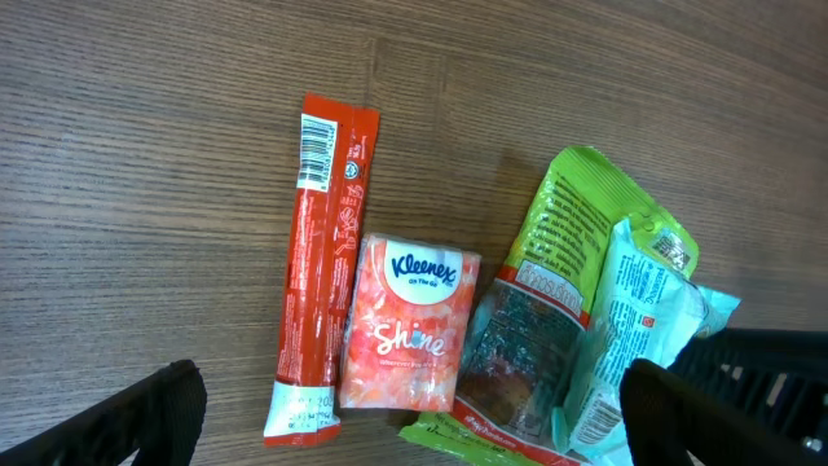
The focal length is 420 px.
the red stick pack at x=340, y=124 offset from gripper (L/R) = 1.3 inches to the left.
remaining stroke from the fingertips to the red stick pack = 4.7 inches.
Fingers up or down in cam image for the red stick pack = Up.
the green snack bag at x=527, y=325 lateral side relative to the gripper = Right.
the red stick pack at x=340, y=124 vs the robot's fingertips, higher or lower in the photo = Higher.
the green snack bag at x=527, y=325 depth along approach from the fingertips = 3.7 inches.
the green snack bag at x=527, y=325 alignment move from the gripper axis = 2.2 inches to the right, then 2.3 inches down.
